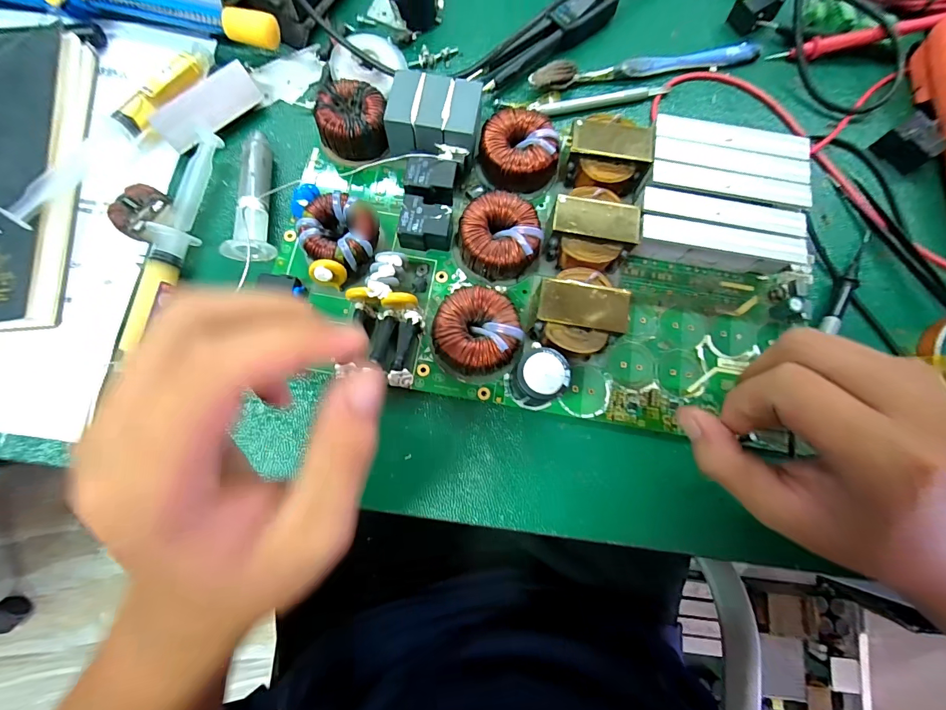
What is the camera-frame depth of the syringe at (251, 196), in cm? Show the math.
Opposite edges: (254, 132), (254, 262)
Real span parallel to the image plane ~ 8.5 cm
Span in the image = 262 - 132 = 130 px
Focal length ~ 410 px
Depth = focal length * real span / span in the image = 410 * 8.5 / 130 = 26.8 cm
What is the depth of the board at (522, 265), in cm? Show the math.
Opposite edges: (291, 205), (809, 294)
Real span parallel to the image plane ~ 32.4 cm
Span in the image = sqrt((809 - 291)**2 + (294 - 205)**2) = 526 px
Depth = focal length * real span / span in the image = 410 * 32.4 / 526 = 25.3 cm
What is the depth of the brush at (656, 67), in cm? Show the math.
Opposite edges: (528, 77), (760, 55)
Real span parallel to the image plane ~ 17.2 cm
Span in the image = sqrt((760 - 528)**2 + (77 - 55)**2) = 233 px
Depth = focal length * real span / span in the image = 410 * 17.2 / 233 = 30.3 cm
